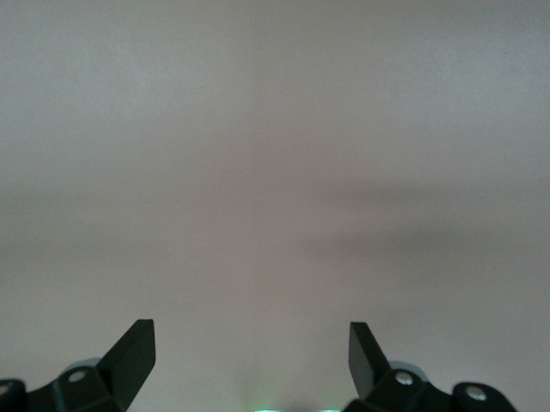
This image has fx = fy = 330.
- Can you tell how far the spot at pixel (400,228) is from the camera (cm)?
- 56.9 cm
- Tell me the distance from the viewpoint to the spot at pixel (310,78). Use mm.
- 505 mm
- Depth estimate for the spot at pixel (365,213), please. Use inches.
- 22.1 in
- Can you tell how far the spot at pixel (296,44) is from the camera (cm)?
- 49.2 cm
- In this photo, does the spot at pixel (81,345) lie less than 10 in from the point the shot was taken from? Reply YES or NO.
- NO
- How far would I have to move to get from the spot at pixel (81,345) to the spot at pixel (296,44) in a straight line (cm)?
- 64.9 cm
